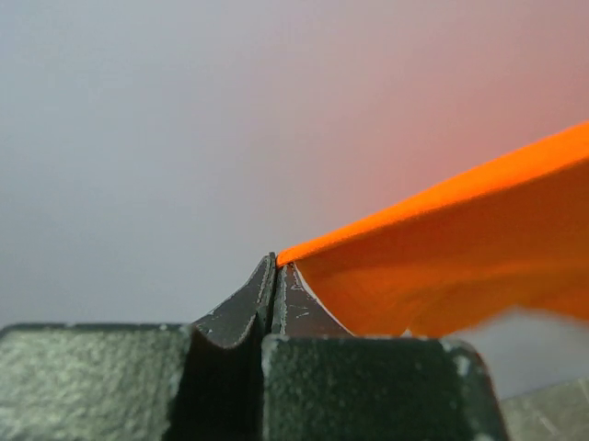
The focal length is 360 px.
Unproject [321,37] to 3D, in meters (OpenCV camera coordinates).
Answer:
(0.024, -0.160, 0.308)

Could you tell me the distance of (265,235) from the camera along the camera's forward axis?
1.229 ft

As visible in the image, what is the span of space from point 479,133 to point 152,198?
1.060 ft

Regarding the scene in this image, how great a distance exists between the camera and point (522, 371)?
530mm

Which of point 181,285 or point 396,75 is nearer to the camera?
point 396,75

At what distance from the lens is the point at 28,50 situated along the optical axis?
0.313 m

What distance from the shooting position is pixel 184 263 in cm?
38.8

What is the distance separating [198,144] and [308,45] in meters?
0.135

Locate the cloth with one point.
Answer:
(442, 266)

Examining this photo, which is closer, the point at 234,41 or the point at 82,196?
the point at 234,41

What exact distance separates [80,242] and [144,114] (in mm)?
158

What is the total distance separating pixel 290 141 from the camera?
337mm

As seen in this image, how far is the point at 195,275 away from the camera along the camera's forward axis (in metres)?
0.394

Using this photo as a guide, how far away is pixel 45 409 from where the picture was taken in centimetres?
2.9

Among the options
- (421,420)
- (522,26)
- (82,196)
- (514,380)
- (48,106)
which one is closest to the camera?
(421,420)

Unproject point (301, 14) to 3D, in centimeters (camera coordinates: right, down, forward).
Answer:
(0.7, -17.6, 30.2)

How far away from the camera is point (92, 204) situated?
366 mm

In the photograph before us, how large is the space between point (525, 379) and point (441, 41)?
0.514m
